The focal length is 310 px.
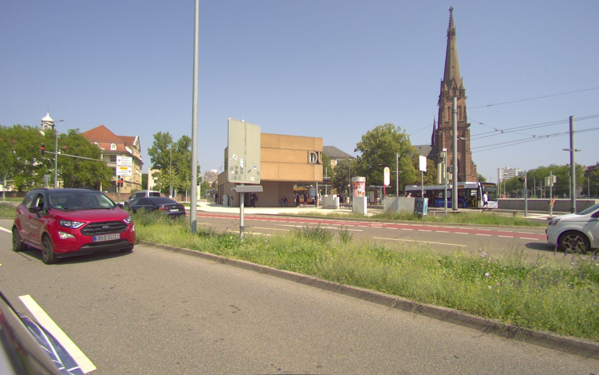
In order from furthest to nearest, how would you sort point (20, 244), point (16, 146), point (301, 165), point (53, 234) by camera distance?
1. point (16, 146)
2. point (301, 165)
3. point (20, 244)
4. point (53, 234)

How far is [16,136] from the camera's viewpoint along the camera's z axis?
253ft

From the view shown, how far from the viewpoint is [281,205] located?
35.8m

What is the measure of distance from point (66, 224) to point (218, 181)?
4362cm

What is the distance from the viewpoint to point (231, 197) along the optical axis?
33.9 m

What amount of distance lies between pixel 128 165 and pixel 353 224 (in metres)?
34.0

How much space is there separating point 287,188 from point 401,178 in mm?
51018

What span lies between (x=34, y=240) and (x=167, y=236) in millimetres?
2843

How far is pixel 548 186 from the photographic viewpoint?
25.2m

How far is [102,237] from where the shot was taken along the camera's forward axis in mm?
7090

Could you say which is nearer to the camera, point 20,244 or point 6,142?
point 20,244

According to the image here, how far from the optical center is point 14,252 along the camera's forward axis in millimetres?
7966

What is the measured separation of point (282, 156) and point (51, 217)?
2642 centimetres

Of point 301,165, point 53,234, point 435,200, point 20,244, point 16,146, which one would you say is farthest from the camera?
point 16,146

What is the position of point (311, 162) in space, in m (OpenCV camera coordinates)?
(1.79, -2.47, 33.64)

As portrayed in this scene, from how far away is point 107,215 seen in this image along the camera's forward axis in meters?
7.28

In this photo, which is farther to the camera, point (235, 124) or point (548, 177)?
point (548, 177)

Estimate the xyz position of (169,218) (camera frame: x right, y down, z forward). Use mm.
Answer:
(-5423, 1350, 13486)

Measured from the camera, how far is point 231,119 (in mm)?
7930

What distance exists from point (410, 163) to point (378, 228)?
69.6 metres

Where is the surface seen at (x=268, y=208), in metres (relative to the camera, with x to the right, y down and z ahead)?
(-2.94, 2.37, 34.34)

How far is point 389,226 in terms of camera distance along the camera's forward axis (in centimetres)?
1470

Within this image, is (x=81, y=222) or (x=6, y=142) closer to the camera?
(x=81, y=222)
